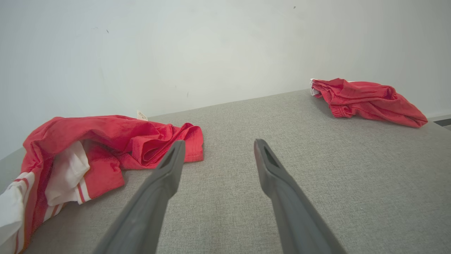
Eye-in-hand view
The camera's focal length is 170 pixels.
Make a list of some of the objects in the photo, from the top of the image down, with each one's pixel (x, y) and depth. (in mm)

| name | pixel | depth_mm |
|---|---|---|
| red cloth garment | [369, 100] | 271 |
| red cloth garment | [111, 143] | 265 |

